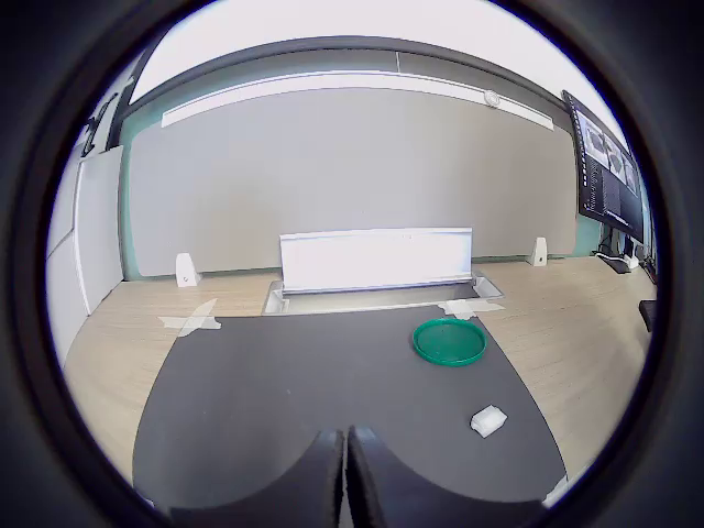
Seen from the camera, pixel (226, 331) lies at a depth of 35 cm.
Between pixel (268, 281) and pixel (483, 451), the greater distance from the camera belongs to pixel (268, 281).
Of pixel (418, 198) and pixel (450, 345), the one farther from the camera is pixel (418, 198).
